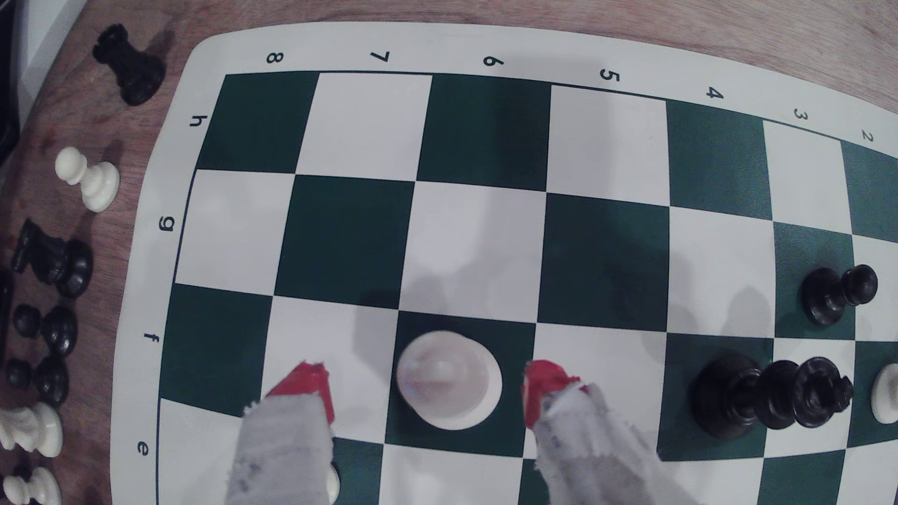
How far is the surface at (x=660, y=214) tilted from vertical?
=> 90 deg
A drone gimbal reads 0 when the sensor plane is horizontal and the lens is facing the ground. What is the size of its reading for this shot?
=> 15 deg
